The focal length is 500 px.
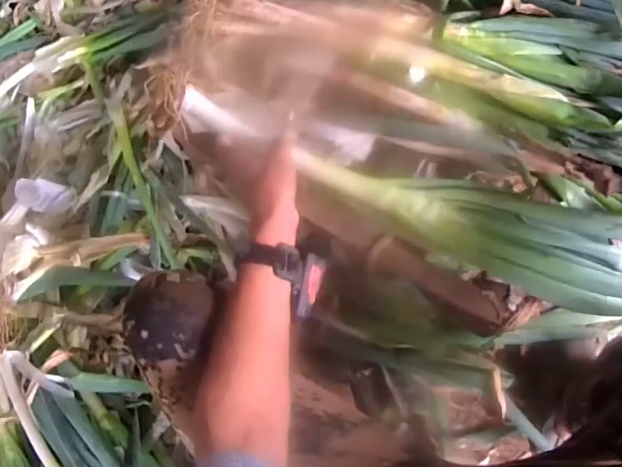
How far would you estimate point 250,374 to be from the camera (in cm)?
42.4

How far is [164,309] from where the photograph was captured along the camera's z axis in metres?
0.446

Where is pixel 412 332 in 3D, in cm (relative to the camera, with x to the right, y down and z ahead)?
(16.0, 16.6, 80.8)

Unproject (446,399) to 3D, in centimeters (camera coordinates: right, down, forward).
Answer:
(21.1, 28.7, 79.6)

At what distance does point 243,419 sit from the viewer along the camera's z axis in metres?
0.390

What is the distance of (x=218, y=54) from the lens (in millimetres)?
646

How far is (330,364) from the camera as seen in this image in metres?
0.769

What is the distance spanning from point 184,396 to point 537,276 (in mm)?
384

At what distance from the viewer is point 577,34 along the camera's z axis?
0.512 m

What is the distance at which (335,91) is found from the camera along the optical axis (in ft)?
2.032

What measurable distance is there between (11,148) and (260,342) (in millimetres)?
933

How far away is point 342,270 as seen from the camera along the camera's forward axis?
84.6 centimetres

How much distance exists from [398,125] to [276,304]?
0.277 meters

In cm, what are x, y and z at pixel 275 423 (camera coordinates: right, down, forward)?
(-3.6, 16.2, 40.6)

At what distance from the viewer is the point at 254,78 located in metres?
0.653
